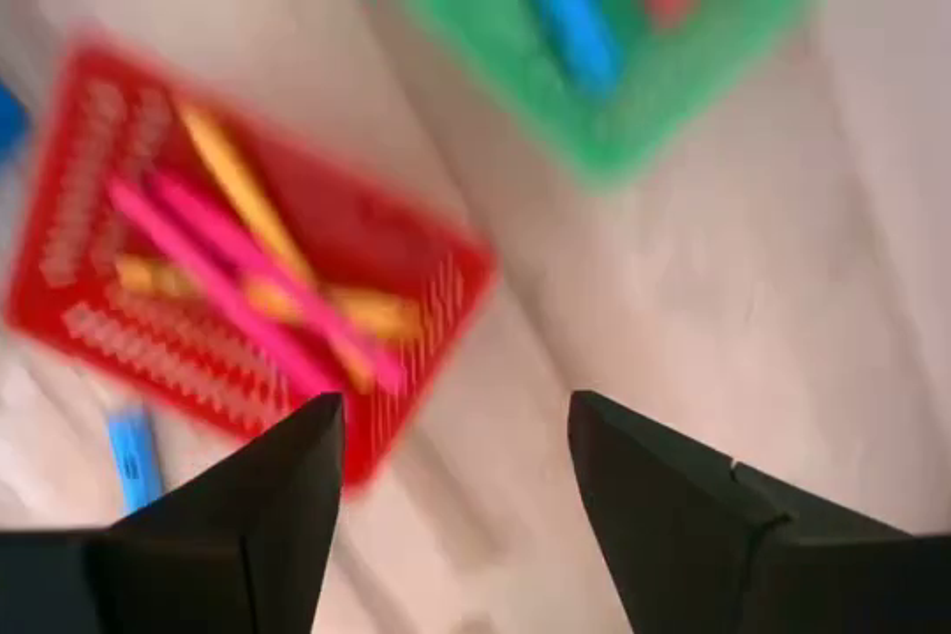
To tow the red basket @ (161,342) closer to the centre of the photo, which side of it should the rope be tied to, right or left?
right
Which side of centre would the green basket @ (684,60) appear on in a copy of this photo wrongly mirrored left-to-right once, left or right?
left
